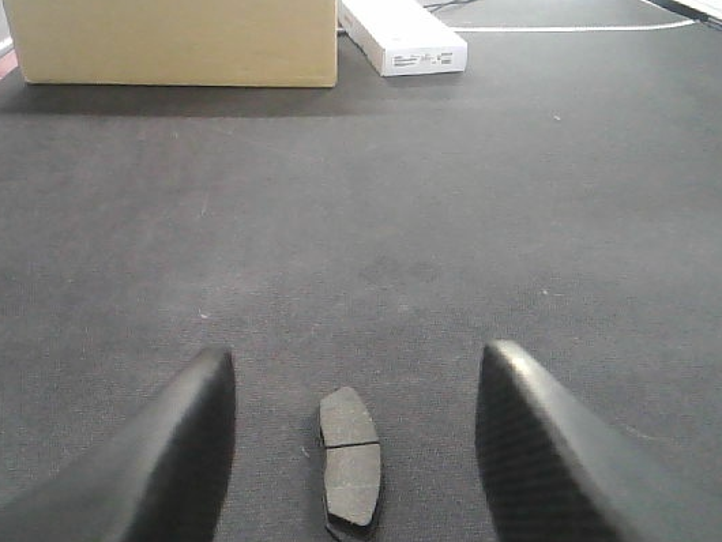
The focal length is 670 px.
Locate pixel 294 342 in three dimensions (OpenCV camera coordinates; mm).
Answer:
(-49, 53, 505)

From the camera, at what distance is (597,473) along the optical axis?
81 millimetres

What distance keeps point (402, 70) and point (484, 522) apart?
31.37 inches

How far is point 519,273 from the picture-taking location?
1.920ft

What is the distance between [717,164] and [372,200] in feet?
1.362

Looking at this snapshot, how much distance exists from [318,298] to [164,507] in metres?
0.473

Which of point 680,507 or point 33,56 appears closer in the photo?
point 680,507

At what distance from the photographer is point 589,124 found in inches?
34.78

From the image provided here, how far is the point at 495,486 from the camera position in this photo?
0.376ft

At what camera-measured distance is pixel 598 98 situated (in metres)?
0.969

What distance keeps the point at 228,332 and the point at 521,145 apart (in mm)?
474

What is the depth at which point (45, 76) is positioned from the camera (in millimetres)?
964

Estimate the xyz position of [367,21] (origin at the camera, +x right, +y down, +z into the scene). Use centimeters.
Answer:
(1.1, -43.7, 114.9)

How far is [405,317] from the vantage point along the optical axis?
0.531 m

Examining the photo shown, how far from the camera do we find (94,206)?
26.57 inches

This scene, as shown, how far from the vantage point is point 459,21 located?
136.0 centimetres

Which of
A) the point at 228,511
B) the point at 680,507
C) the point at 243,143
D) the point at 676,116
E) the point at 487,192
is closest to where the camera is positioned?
the point at 680,507

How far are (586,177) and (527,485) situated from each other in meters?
0.701

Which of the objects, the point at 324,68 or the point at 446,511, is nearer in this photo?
the point at 446,511

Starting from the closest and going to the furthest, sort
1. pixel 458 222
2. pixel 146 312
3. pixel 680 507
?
pixel 680 507
pixel 146 312
pixel 458 222

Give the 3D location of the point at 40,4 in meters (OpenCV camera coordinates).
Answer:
(-0.438, -0.364, 0.901)

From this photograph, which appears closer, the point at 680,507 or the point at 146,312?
the point at 680,507

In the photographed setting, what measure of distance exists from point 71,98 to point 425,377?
2.345 feet
